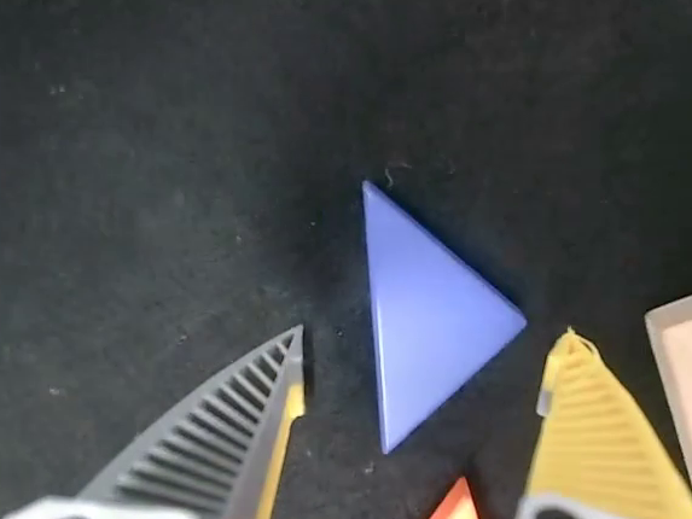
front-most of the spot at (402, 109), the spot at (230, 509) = the spot at (230, 509)
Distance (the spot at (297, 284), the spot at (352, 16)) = 52 millimetres
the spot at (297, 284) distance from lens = 114 millimetres
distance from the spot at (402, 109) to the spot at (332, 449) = 78 millimetres
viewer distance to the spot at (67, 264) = 114 millimetres
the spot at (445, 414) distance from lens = 126 millimetres
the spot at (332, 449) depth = 128 millimetres
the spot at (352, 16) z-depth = 96 millimetres
